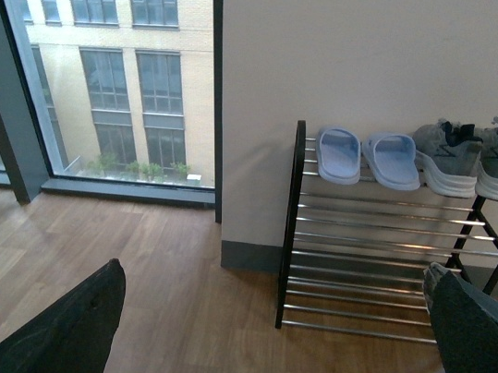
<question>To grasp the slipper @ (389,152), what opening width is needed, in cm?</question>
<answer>9.5 cm.</answer>
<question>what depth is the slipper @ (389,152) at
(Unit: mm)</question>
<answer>777 mm.</answer>
